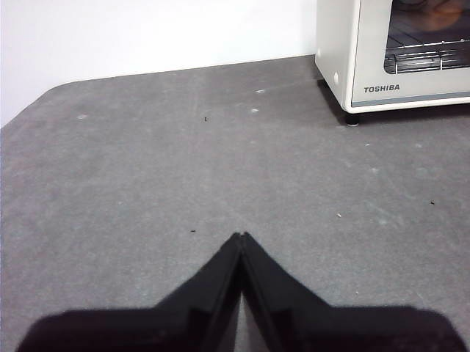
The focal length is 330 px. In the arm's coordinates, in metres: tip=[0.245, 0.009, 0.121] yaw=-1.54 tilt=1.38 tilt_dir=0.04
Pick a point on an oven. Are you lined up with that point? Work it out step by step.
Oven: at (391, 54)
Where the gripper would land if it went straight down: below the image
Offset right in the image ≈ 0.168 m
Offset up in the image ≈ 0.299 m
Image right, in the arm's axes = (cos(yaw), sin(yaw)) = (cos(-1.54), sin(-1.54)) = (0.031, -1.000)
Image up, in the arm's axes = (-sin(yaw), cos(yaw)) = (1.000, 0.031)
Move = offset right × image right + offset up × image up = 0.168 × (0.031, -1.000) + 0.299 × (1.000, 0.031) = (0.304, -0.159) m
Goal = tip + move = (0.245, 0.009) + (0.304, -0.159) = (0.549, -0.150) m
Distance to move = √(0.304² + (-0.159)²) = 0.343 m
Lined up (within 0.02 m)? 0.343 ≥ 0.02, so no
